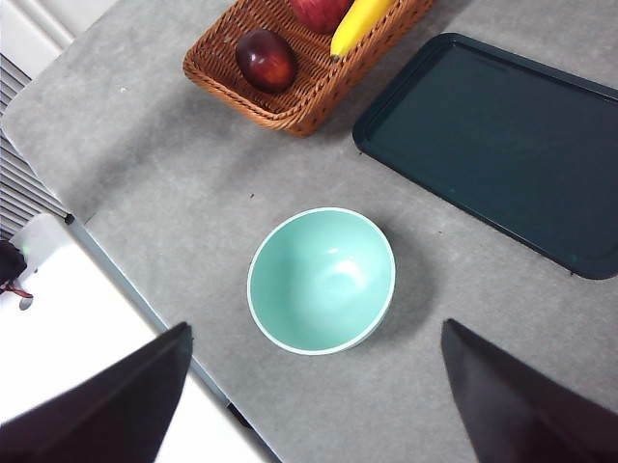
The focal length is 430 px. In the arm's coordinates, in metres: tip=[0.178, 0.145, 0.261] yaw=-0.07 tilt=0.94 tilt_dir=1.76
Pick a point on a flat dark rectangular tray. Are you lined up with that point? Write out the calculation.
Flat dark rectangular tray: at (502, 145)
Spot straight below the gripper: (425, 427)
Error right in the image ~ 0.097 m
Error up in the image ~ 0.229 m
Image right, in the arm's axes = (cos(yaw), sin(yaw)) = (cos(-0.07), sin(-0.07)) = (0.998, -0.070)
Image up, in the arm's axes = (-sin(yaw), cos(yaw)) = (0.070, 0.998)
Move = error right * image right + error up * image up = 0.097 * (0.998, -0.070) + 0.229 * (0.070, 0.998) = (0.113, 0.222) m
Target = tip + move = (0.178, 0.145) + (0.113, 0.222) = (0.291, 0.367) m
Distance to move = sqrt(0.113**2 + 0.222**2) = 0.249 m
Lined up (within 0.02 m)? 0.249 >= 0.02, so no
